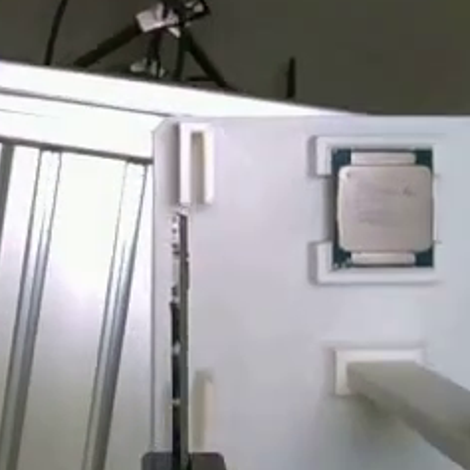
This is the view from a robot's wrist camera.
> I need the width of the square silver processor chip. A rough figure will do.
Approximately 0.04 m.
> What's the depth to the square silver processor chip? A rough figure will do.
Approximately 0.34 m.
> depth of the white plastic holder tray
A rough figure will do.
Approximately 0.34 m.
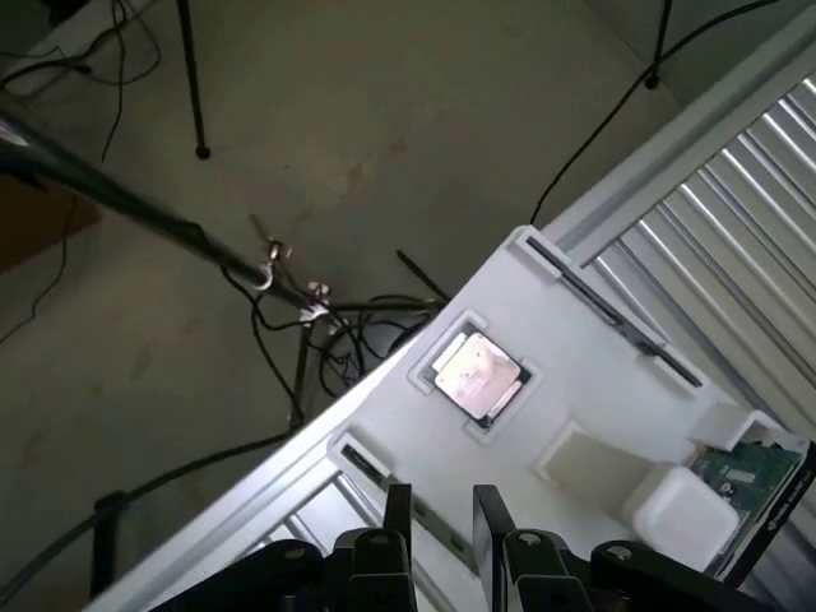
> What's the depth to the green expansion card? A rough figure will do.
Approximately 0.26 m.
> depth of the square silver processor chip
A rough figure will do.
Approximately 0.31 m.
